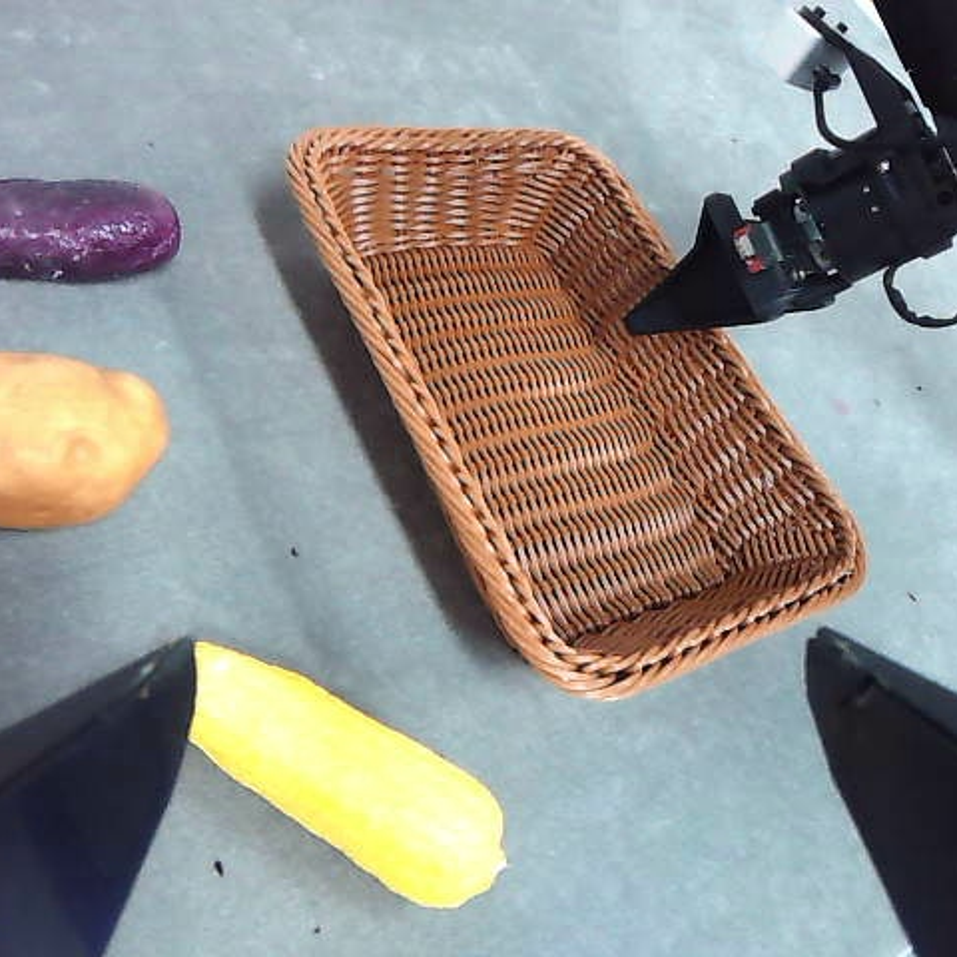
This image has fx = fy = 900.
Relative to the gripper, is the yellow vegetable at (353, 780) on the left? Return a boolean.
true
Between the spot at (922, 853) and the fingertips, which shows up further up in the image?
the fingertips
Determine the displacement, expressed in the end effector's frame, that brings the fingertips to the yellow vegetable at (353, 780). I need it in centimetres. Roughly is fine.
left 5 centimetres, down 12 centimetres, forward 14 centimetres
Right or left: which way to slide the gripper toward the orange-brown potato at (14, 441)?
left
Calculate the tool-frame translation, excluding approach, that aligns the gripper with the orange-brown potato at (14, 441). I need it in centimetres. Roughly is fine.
left 16 centimetres, down 2 centimetres
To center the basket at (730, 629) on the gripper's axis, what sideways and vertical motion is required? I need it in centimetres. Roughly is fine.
right 9 centimetres, down 11 centimetres
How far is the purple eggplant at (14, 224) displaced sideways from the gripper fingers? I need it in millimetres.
left 201 millimetres
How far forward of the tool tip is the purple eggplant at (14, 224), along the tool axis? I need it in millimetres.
279 millimetres
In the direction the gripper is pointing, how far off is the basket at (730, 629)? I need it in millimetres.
215 millimetres
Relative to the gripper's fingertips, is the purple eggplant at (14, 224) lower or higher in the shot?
higher
